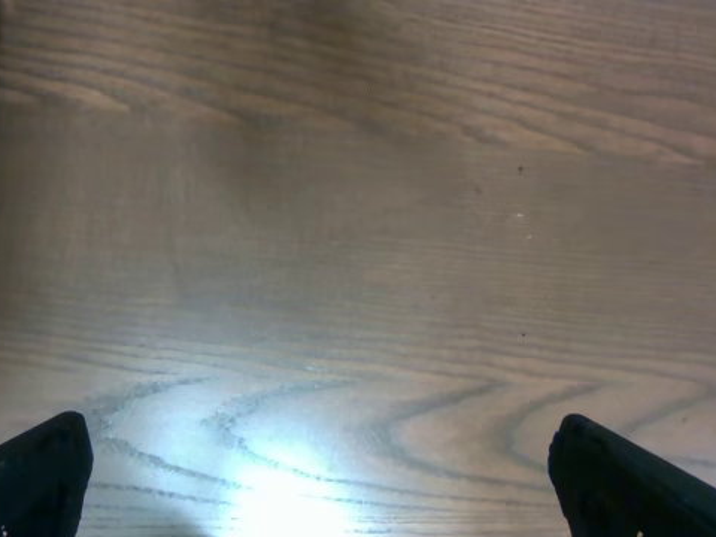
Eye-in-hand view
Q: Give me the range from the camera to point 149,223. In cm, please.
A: Roughly 32.6 centimeters.
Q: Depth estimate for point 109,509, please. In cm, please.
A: Roughly 31.8 centimeters.
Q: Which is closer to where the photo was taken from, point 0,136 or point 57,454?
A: Point 57,454.
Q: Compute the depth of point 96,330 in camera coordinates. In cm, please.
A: Roughly 31.7 centimeters.
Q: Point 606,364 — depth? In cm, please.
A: Roughly 40.2 centimeters.
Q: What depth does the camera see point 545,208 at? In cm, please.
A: Roughly 39.1 centimeters.
